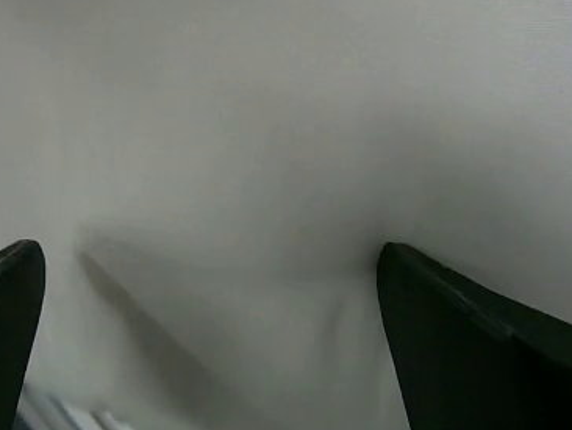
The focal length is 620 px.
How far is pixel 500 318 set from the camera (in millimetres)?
98

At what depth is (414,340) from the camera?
127 millimetres

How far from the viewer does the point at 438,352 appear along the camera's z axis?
114 mm

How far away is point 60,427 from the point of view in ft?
1.213

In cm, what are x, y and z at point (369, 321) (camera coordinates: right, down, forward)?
(2.0, 2.6, 15.9)

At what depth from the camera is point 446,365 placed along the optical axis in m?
0.110

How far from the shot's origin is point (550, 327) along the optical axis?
9.6 centimetres

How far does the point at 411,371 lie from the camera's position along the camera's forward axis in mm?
129

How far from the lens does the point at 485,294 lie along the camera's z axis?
0.111m

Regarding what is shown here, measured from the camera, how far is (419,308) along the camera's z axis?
0.123m
